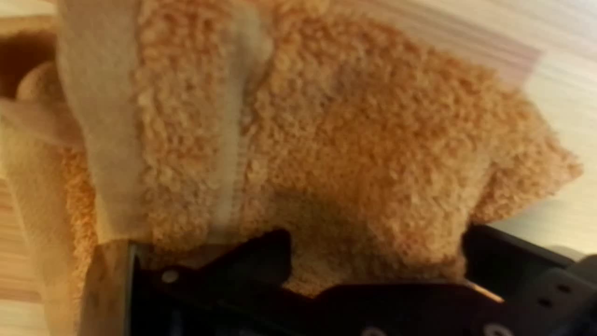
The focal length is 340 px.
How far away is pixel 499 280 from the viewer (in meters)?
0.11

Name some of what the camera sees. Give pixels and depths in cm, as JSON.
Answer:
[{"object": "orange cloth", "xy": [364, 130], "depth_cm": 10.5}]

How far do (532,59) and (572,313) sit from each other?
2.90 inches

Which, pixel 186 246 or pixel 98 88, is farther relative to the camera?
pixel 186 246

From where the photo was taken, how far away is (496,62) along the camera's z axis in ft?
0.35

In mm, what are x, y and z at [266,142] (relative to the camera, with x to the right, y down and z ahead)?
(-10, -8, 108)

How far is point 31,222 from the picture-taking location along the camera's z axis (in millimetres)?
115

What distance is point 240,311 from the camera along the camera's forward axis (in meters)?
0.08

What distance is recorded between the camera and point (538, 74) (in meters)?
0.11

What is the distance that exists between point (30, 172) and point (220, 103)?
6.7cm

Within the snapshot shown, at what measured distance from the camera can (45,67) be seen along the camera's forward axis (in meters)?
0.10

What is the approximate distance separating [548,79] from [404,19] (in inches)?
2.04

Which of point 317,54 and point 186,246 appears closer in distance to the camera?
point 317,54

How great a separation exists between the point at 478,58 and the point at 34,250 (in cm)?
16.0

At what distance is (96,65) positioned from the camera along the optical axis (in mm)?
91

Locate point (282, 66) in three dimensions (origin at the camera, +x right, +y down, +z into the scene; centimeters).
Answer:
(-0.4, -2.8, 9.6)

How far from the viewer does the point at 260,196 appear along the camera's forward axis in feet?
0.38
